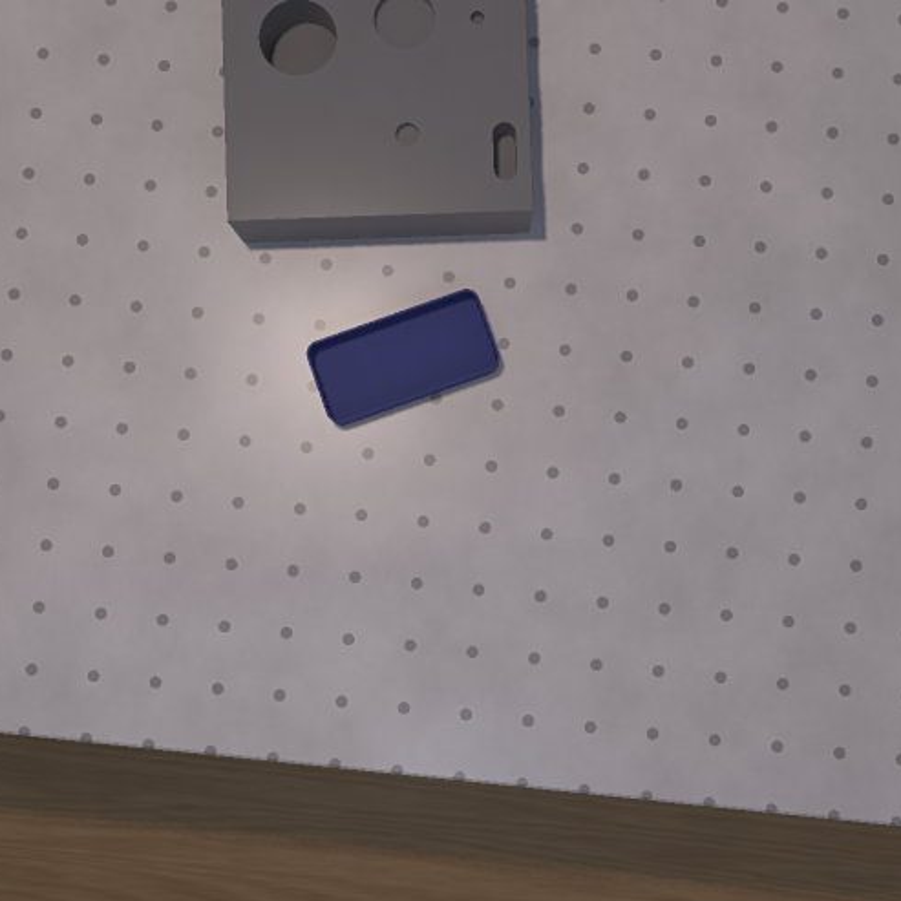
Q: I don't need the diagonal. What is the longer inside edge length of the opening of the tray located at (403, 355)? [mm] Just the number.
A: 100
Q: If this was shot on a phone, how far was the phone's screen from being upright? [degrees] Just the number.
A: 85
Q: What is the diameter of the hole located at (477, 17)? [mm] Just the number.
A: 7
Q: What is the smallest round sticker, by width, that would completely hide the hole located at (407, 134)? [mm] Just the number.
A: 13
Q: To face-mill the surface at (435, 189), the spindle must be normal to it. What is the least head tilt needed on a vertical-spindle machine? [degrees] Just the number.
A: 0
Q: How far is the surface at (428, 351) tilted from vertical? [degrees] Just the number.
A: 90
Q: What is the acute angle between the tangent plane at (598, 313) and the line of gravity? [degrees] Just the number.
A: 90
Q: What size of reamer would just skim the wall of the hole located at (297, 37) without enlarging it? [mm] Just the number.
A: 42
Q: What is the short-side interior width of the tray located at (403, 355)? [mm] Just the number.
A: 46
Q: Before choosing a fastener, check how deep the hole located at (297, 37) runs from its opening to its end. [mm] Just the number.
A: 27
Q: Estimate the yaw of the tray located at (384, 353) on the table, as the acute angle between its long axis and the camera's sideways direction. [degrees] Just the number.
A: 19
